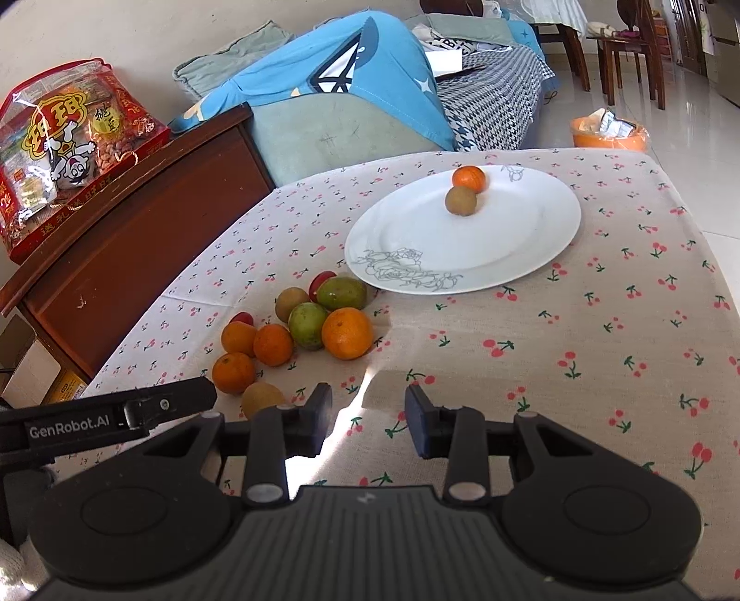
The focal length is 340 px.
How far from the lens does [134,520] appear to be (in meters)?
0.041

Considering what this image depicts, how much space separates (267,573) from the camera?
0.121ft

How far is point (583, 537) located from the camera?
0.038m

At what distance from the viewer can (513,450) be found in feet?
0.261

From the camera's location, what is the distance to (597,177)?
0.268 meters

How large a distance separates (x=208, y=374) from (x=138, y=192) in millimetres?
303

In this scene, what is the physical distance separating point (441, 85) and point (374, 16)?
0.360 m

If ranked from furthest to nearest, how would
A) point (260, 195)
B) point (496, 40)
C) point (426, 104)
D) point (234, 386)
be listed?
point (496, 40), point (260, 195), point (426, 104), point (234, 386)

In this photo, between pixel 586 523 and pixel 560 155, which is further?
pixel 560 155

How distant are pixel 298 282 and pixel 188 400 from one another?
6.96 inches

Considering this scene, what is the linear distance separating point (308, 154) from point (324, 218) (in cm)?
19.0

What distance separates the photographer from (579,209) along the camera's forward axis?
217mm

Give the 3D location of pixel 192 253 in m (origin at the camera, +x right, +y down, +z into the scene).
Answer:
(-0.256, -0.086, 0.460)

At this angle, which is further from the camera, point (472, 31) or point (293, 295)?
point (472, 31)

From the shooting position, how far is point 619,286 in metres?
0.174

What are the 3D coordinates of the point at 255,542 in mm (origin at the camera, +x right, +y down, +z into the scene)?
(-17, 36, 43)

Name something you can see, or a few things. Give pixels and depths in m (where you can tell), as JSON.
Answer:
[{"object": "red snack bag", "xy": [70, 148]}, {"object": "wooden cabinet", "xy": [139, 241], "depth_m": 0.390}]

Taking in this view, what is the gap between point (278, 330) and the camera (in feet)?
0.763
